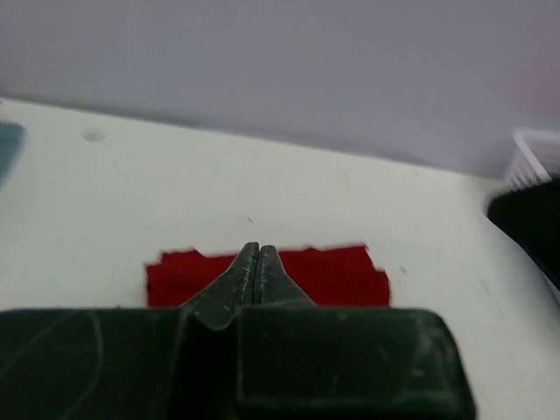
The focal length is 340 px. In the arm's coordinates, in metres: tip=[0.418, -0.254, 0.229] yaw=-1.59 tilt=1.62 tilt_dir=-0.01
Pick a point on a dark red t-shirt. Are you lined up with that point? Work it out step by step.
Dark red t-shirt: at (337, 274)
Where the gripper would land if it went straight down: (218, 388)
Error right in the image ~ 0.123 m
Error up in the image ~ 0.127 m
Image right, in the arm's axes = (cos(yaw), sin(yaw)) = (cos(-1.59), sin(-1.59)) = (-0.019, -1.000)
Image up, in the arm's axes = (-sin(yaw), cos(yaw)) = (1.000, -0.019)
Move = error right * image right + error up * image up = 0.123 * (-0.019, -1.000) + 0.127 * (1.000, -0.019) = (0.125, -0.125) m
Target = tip + move = (0.418, -0.254) + (0.125, -0.125) = (0.543, -0.379) m
Distance to move = sqrt(0.125**2 + (-0.125)**2) = 0.177 m
Lined up (within 0.02 m)? 0.177 >= 0.02, so no
